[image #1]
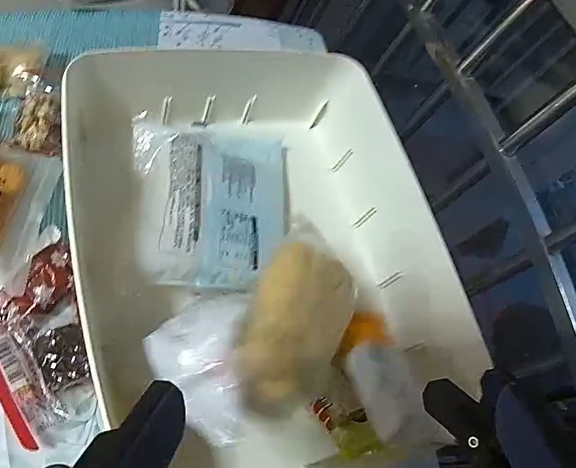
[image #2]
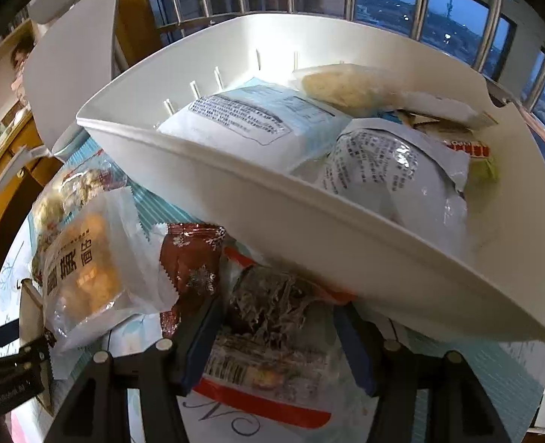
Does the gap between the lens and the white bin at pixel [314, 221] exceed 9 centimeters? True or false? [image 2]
False.

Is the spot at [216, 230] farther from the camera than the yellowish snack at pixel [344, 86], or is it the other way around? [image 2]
The yellowish snack at pixel [344, 86].

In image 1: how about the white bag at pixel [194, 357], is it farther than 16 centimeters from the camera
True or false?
True.

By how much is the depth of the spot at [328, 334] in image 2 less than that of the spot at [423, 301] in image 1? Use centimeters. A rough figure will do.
22 centimeters.

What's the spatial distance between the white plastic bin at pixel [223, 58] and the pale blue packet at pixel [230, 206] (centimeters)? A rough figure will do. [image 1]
12 centimeters.

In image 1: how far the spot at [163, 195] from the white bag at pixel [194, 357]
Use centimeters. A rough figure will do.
13 centimeters.

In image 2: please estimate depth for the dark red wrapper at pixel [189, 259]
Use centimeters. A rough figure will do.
12 centimeters.

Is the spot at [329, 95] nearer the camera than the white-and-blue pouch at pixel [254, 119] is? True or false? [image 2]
False.

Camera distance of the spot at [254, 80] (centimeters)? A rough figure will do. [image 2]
24 centimeters.

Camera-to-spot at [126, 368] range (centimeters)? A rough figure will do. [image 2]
6 centimeters.

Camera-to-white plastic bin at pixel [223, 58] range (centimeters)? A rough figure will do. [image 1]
33 centimeters.

